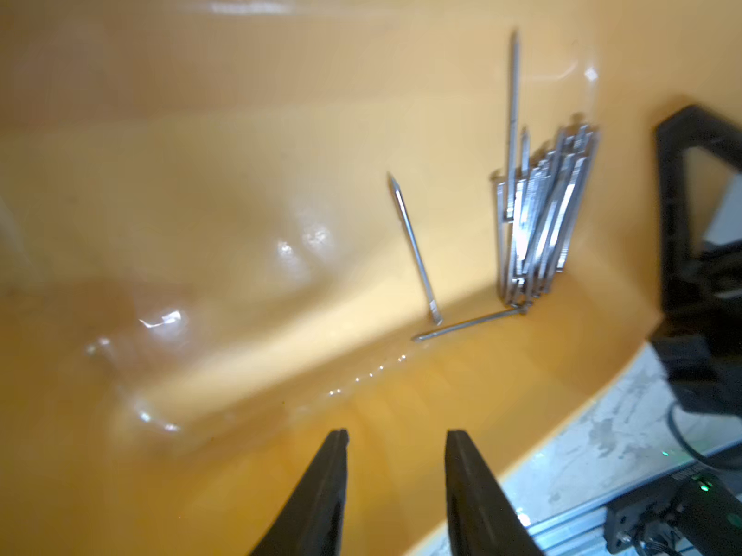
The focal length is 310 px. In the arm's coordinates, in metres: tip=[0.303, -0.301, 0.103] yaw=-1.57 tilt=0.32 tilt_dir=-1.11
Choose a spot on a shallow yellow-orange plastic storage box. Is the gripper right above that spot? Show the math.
Shallow yellow-orange plastic storage box: at (199, 306)
Where the gripper would land: (363, 330)
Offset right in the image: about -0.067 m
Offset up in the image: about 0.026 m
Image right, in the arm's axes = (cos(yaw), sin(yaw)) = (cos(-1.57), sin(-1.57)) = (0.001, -1.000)
Image up, in the arm's axes = (-sin(yaw), cos(yaw)) = (1.000, 0.001)
Move = offset right * image right + offset up * image up = -0.067 * (0.001, -1.000) + 0.026 * (1.000, 0.001) = (0.026, 0.067) m
New position = tip + move = (0.303, -0.301) + (0.026, 0.067) = (0.329, -0.234) m
Length of the move = sqrt(0.026^2 + 0.067^2) = 0.072 m
Lined up (within 0.02 m)? 0.072 >= 0.02, so no
